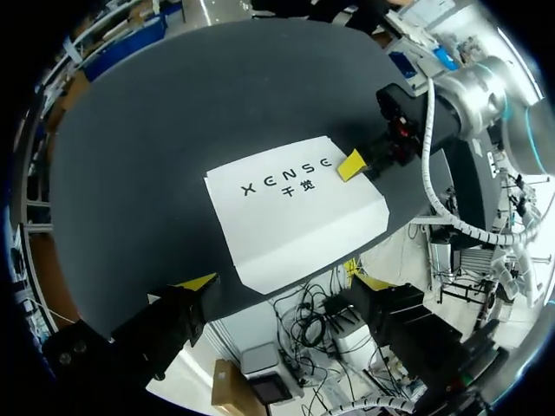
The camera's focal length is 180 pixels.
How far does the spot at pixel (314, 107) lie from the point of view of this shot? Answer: I'd estimate 31.8 cm.
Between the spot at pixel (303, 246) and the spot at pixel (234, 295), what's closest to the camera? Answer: Pretty sure it's the spot at pixel (303, 246).
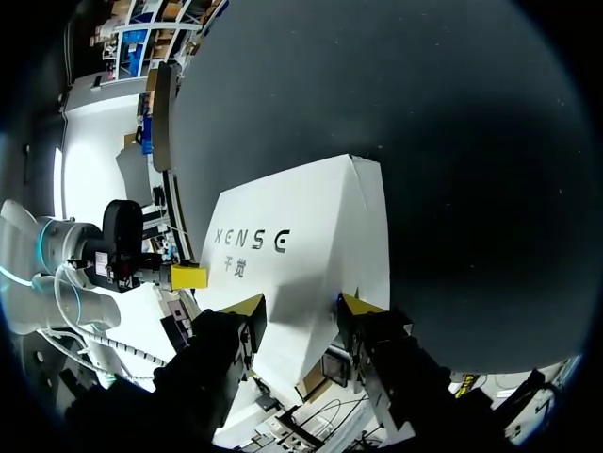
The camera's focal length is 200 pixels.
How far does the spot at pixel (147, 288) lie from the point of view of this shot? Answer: I'd estimate 237.0 cm.
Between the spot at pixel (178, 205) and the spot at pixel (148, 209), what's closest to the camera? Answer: Pretty sure it's the spot at pixel (178, 205).
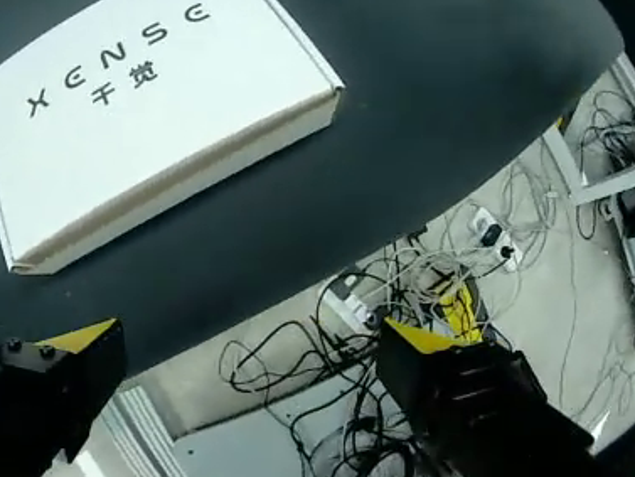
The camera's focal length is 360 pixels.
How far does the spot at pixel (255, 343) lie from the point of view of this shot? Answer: I'd estimate 88.7 cm.
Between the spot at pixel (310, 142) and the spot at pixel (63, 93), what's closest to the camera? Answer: Pretty sure it's the spot at pixel (63, 93).
